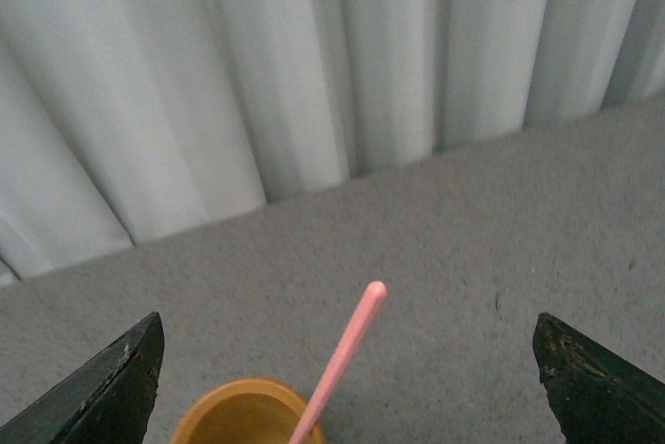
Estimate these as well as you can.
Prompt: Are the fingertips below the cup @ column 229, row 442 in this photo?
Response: no

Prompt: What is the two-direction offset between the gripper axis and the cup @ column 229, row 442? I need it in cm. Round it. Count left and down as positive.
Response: (5, 18)

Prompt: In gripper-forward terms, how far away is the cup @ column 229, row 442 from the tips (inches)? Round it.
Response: 4

